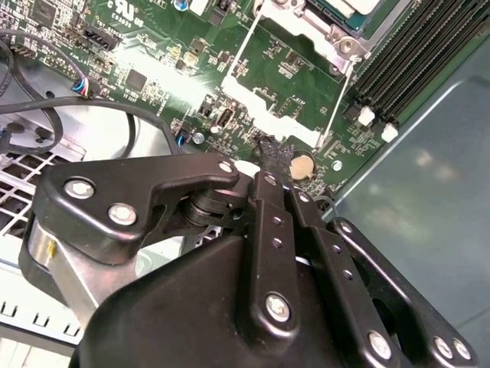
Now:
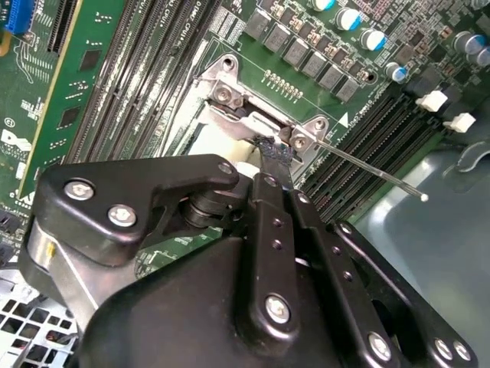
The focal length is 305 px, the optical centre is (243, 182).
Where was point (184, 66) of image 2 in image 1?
out of view
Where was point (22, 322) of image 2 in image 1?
hidden
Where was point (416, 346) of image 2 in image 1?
on the gripper
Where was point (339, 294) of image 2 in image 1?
on the gripper
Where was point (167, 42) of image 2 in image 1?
out of view
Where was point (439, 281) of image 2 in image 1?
out of view
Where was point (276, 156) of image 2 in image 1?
moved
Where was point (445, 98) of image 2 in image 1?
out of view
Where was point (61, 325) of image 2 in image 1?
hidden
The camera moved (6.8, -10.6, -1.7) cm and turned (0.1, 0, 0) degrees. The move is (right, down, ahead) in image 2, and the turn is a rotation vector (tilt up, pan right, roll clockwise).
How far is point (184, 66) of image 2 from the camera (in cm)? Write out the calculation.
Match in image 1: out of view, so can't triangulate
Depth ≈ 14.2 cm
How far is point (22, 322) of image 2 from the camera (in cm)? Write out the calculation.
Match in image 1: hidden, so can't triangulate
Depth ≈ 23.8 cm
